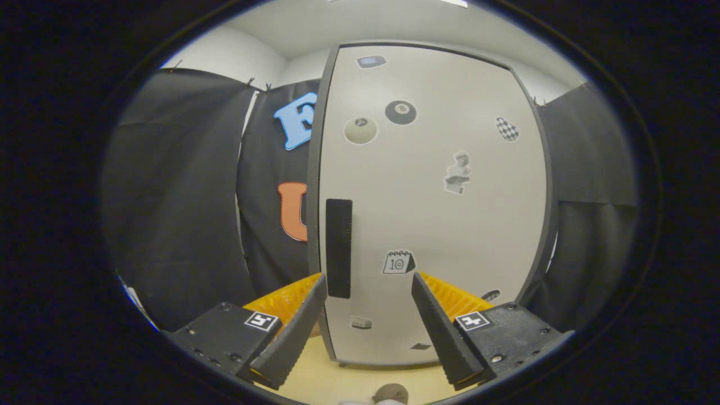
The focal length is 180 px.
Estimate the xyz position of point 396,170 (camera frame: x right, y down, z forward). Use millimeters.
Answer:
(38, -55, 214)

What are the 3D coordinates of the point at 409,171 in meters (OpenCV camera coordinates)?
(0.053, -0.053, 0.212)

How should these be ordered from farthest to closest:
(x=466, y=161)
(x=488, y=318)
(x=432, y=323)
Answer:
1. (x=466, y=161)
2. (x=432, y=323)
3. (x=488, y=318)

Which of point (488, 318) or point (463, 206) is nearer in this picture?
point (488, 318)

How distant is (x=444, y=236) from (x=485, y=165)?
0.401 feet

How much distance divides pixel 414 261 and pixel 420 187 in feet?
0.351

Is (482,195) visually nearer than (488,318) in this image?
No

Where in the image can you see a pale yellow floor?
[349, 382]

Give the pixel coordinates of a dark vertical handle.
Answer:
[338,247]

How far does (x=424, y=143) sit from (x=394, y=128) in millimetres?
43

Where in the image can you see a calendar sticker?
[399, 262]

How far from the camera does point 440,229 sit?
8.44 inches

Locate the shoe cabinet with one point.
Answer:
(316, 169)

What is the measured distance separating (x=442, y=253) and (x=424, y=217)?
2.37 inches

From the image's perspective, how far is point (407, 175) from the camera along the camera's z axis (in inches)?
8.39

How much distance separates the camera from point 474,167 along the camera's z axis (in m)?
0.202

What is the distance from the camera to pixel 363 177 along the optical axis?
219 millimetres

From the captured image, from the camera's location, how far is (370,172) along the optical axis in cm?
21.7

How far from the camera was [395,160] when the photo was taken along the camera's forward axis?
8.38 inches

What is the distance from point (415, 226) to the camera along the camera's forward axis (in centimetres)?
21.7

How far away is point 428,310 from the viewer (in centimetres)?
10.3
